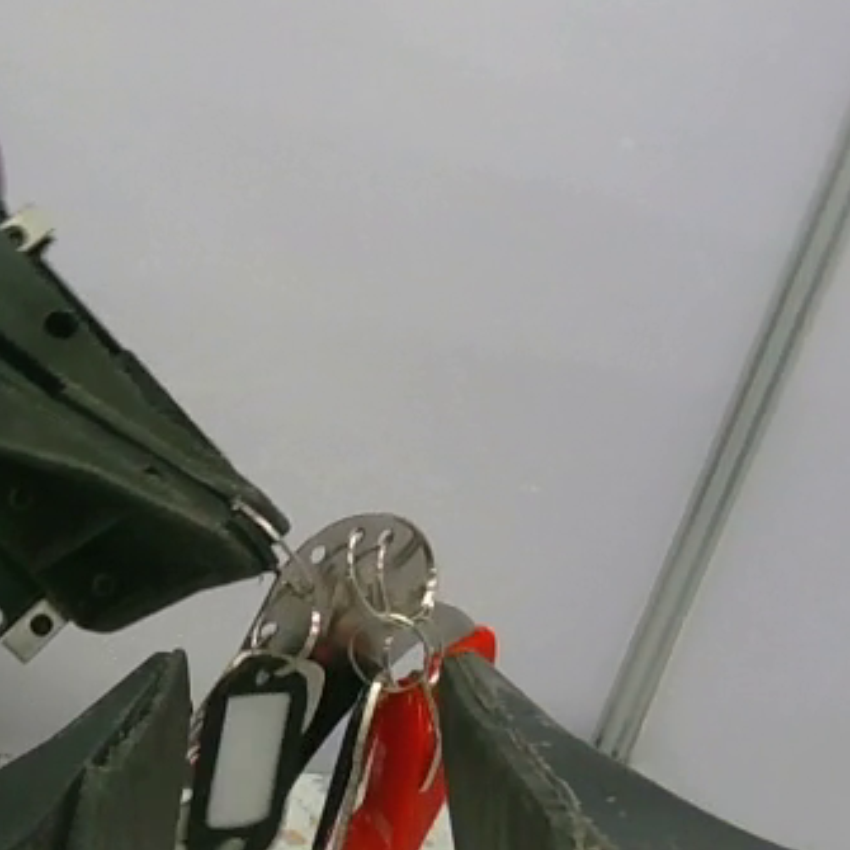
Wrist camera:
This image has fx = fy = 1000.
Q1. Sideways, where's the red clip compared to the fingertips?
A1. 1.6 centimetres right

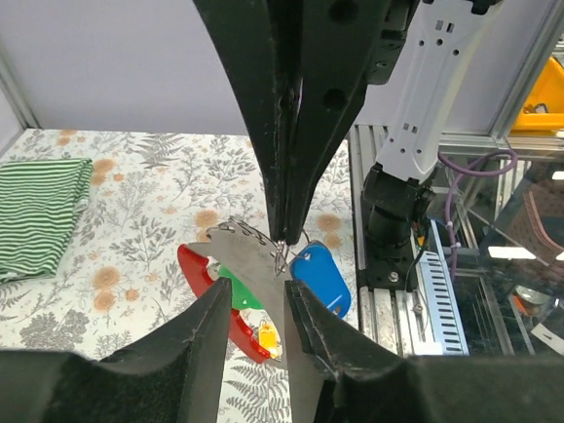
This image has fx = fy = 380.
Q2. Sideways, where's the red clip compared to the fingertips?
A2. 3.7 centimetres left

